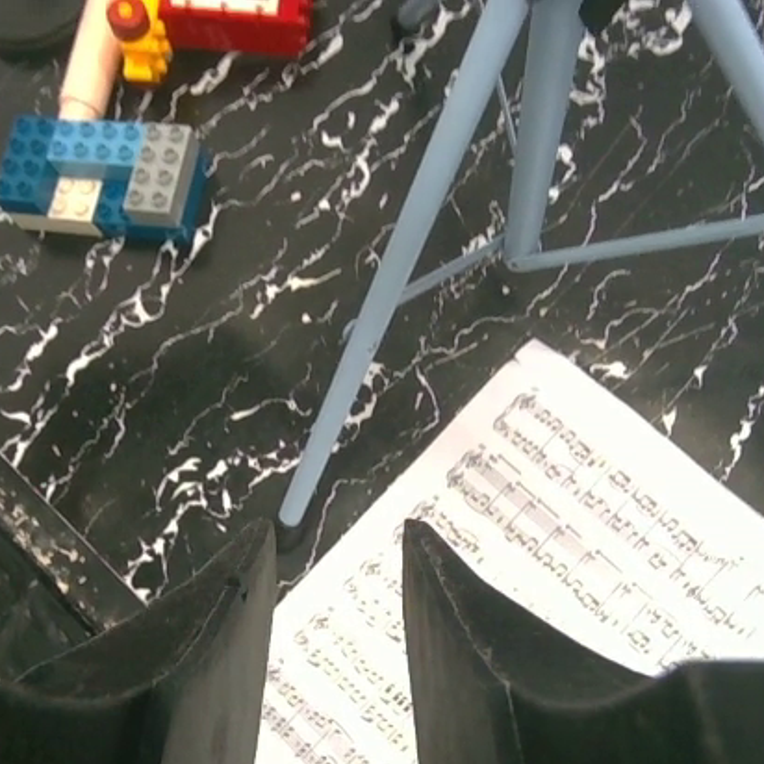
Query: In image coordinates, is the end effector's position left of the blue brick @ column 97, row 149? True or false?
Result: false
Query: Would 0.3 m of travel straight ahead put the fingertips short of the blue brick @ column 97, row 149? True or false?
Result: true
